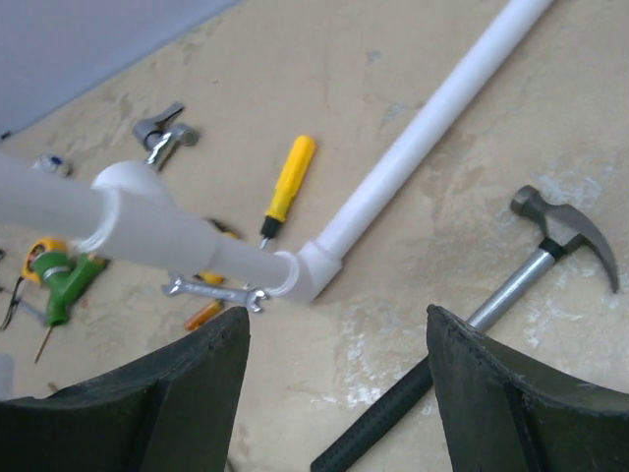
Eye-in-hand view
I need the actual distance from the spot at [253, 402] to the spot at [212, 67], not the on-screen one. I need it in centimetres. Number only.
39.3

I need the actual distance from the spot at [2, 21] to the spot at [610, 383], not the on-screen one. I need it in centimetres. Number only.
79.4

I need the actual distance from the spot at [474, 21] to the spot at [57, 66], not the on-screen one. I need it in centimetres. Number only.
63.0

